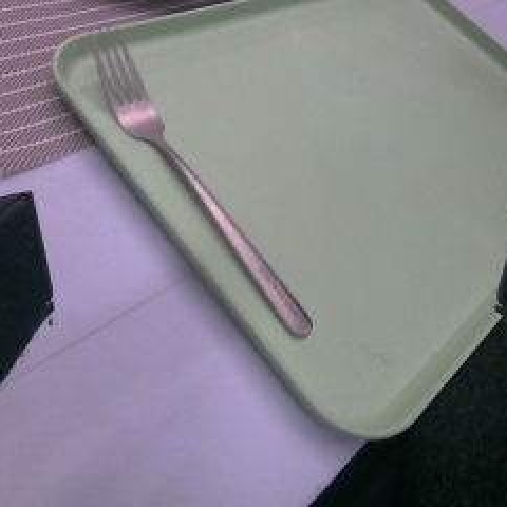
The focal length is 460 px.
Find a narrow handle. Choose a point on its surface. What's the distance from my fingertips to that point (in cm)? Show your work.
Where the fingertips would meet: at (263, 233), depth ~ 10.8 cm
Narrow handle: at (288, 309), depth ~ 21.9 cm
Ahead = object depth - fingertip depth = 21.9 - 10.8 = 11.1 cm
Right of the fingertips ~ 1.7 cm
Down from the fingertips ~ 3.1 cm
Distance = sqrt(ahead**2 + right**2 + down**2) = sqrt(11.1**2 + 1.7**2 + 3.1**2) = 11.6 cm
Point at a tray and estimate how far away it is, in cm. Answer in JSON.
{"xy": [368, 132], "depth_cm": 31.0}
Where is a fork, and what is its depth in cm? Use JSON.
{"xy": [138, 117], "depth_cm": 25.5}
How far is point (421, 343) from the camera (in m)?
0.233
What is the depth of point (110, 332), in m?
0.192
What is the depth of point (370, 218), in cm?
26.8
